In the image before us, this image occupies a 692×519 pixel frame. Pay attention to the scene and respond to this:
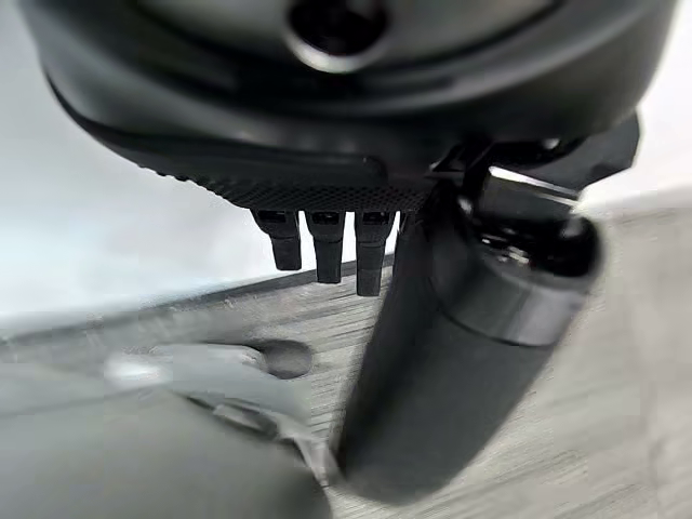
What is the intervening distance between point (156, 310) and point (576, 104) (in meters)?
0.606

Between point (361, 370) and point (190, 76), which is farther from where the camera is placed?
point (361, 370)

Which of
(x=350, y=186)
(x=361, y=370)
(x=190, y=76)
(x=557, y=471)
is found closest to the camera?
(x=190, y=76)

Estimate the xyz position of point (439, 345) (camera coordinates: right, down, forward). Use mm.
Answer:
(15, 15, 66)

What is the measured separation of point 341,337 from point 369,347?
20.95 inches

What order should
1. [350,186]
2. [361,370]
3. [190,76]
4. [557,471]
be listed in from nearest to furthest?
[190,76]
[350,186]
[361,370]
[557,471]

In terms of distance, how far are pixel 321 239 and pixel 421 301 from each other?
0.082 metres

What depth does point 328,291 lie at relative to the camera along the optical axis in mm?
612

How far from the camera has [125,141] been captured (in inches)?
2.25

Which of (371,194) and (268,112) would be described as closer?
(268,112)

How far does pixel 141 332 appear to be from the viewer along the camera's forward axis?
0.524 meters

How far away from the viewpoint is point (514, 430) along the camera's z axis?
66.8 cm

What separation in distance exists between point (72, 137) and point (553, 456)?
882 mm

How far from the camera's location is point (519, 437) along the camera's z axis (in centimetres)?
66.9

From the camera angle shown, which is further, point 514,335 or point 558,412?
point 558,412

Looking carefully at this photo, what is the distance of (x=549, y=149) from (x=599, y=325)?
882mm

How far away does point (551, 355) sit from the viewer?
64 mm

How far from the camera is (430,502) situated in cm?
60.7

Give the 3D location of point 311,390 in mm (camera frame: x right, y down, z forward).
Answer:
(-88, 209, 582)

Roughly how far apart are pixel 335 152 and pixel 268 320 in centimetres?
55.7

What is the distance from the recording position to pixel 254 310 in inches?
22.54

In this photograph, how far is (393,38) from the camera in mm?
42

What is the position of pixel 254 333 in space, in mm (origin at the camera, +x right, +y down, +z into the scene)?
(-185, 106, 569)
